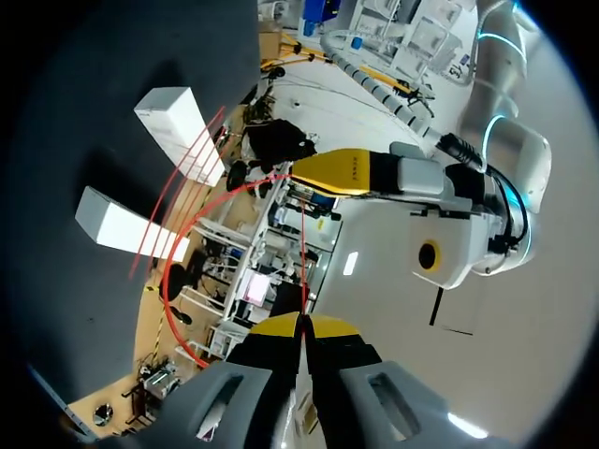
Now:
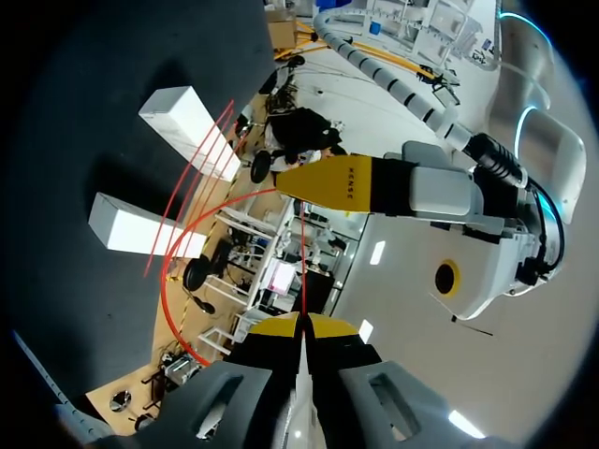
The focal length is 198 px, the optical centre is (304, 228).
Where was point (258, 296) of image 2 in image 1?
[234, 308]
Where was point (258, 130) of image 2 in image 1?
[235, 140]
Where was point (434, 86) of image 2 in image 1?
[410, 100]
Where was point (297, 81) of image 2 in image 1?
[275, 93]
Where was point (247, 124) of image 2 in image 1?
[225, 134]
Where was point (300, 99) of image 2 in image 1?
[277, 111]
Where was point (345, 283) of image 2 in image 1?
[319, 295]
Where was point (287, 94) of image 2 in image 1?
[265, 106]
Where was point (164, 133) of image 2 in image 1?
[156, 132]
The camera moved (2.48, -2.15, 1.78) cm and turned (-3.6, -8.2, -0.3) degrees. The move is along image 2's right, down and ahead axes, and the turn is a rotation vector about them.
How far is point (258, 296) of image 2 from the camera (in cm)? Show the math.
Match in image 1: (234, 308)
Lens distortion: too large to triangulate
Depth ≈ 198.4 cm
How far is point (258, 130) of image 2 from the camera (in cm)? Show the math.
Match in image 1: (235, 140)
Lens distortion: too large to triangulate
Depth ≈ 215.3 cm
